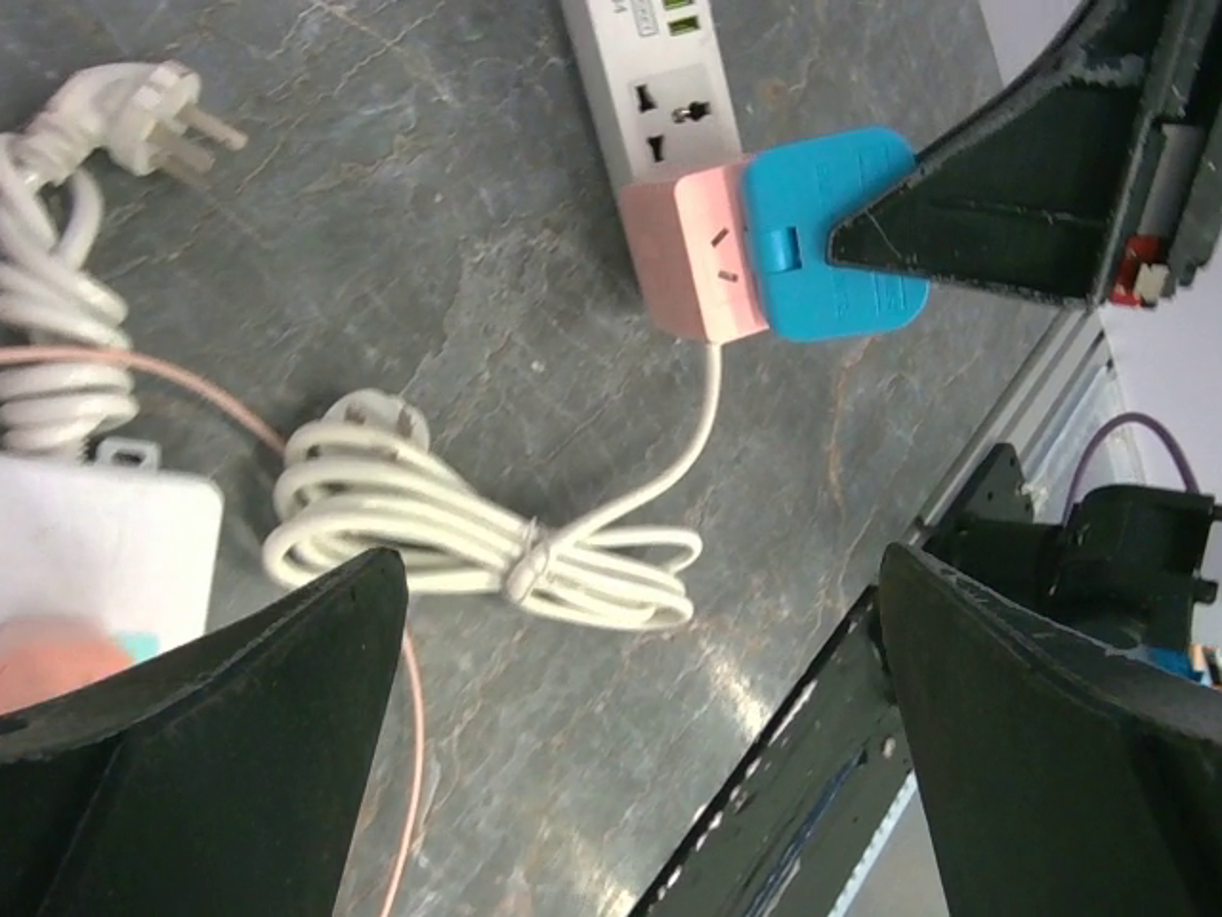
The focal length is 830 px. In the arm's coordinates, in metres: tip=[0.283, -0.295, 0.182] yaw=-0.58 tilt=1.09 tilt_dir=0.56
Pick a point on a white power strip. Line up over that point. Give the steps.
White power strip: pixel (688, 128)
Spot straight below the gripper: (325, 537)
Gap right in the picture ≈ 0.126 m
Gap up in the picture ≈ 0.163 m
Picture right, in the arm's axes = (cos(yaw), sin(yaw)) = (cos(-0.58), sin(-0.58)) = (0.836, -0.548)
Picture up, in the arm's axes = (-sin(yaw), cos(yaw)) = (0.548, 0.836)
Move = gap right × picture right + gap up × picture up = 0.126 × (0.836, -0.548) + 0.163 × (0.548, 0.836) = (0.195, 0.067) m
Target = tip + move = (0.283, -0.295) + (0.195, 0.067) = (0.478, -0.228) m
Distance to move = √(0.195² + 0.067²) = 0.206 m
Already lined up (within 0.02 m)? 0.206 ≥ 0.02, so no
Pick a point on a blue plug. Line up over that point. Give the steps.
Blue plug: pixel (812, 180)
Spot straight below the gripper: (325, 537)
Gap right in the picture ≈ 0.114 m
Gap up in the picture ≈ 0.116 m
Picture right, in the arm's axes = (cos(yaw), sin(yaw)) = (cos(-0.58), sin(-0.58)) = (0.836, -0.548)
Picture up, in the arm's axes = (-sin(yaw), cos(yaw)) = (0.548, 0.836)
Move = gap right × picture right + gap up × picture up = 0.114 × (0.836, -0.548) + 0.116 × (0.548, 0.836) = (0.159, 0.035) m
Target = tip + move = (0.283, -0.295) + (0.159, 0.035) = (0.442, -0.260) m
Distance to move = √(0.159² + 0.035²) = 0.163 m
Already lined up (within 0.02 m)? 0.163 ≥ 0.02, so no
